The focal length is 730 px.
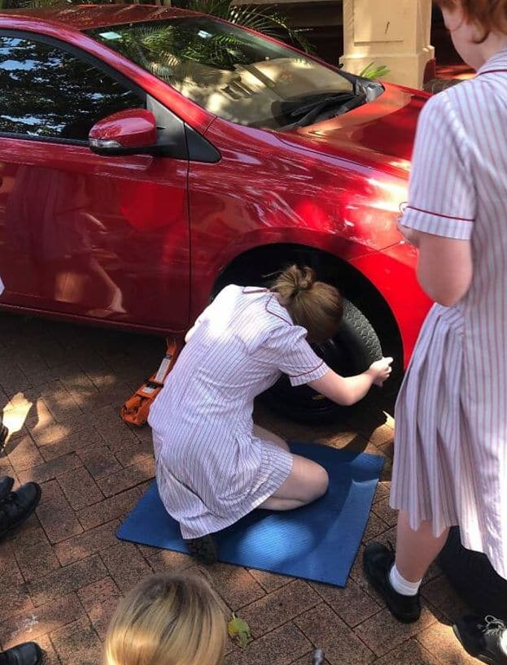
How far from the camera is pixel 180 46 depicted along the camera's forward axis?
3469 millimetres

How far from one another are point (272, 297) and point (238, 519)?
0.85 m

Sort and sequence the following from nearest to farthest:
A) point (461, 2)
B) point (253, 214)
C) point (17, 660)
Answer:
1. point (461, 2)
2. point (17, 660)
3. point (253, 214)

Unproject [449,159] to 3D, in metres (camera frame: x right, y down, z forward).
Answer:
(0.37, -0.32, 1.38)

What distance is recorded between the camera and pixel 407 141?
10.0ft

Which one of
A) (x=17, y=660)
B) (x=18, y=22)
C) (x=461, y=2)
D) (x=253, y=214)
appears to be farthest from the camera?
(x=18, y=22)

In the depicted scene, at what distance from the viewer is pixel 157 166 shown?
10.0 ft

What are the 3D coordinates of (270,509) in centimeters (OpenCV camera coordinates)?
(6, 67, 278)

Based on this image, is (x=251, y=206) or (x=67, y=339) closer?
(x=251, y=206)

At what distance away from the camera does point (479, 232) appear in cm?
146

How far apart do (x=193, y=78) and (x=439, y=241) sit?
2151 millimetres

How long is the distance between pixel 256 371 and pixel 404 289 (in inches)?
26.2

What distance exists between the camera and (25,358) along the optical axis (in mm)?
4067

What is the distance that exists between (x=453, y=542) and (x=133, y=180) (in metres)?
1.90

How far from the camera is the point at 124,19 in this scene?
11.7ft

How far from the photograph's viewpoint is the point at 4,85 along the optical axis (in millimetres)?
3501

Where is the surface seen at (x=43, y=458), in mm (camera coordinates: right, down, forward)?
(-926, 558, 3231)

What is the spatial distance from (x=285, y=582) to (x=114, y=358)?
6.00 feet

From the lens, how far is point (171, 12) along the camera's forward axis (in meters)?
3.87

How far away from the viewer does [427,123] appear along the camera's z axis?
141 cm

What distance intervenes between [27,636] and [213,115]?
2.09 meters

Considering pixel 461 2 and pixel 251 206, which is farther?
pixel 251 206

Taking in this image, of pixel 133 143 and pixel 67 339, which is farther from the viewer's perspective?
pixel 67 339
